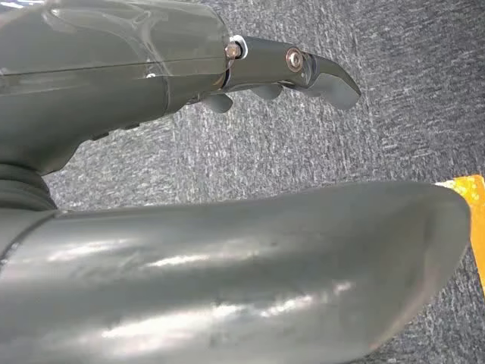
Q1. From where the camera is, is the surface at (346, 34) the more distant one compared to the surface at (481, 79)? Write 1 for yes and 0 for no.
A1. 1

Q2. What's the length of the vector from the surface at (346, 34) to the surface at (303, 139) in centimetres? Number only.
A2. 24.6

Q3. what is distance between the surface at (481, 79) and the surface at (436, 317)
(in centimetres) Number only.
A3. 43.2

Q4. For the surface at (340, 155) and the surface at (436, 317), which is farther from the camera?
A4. surface at (340, 155)

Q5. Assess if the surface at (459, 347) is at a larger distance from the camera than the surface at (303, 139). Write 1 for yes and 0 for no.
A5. 0

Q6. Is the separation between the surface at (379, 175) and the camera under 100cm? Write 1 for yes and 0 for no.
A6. 1

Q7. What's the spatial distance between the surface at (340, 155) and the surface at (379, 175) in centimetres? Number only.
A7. 8.8

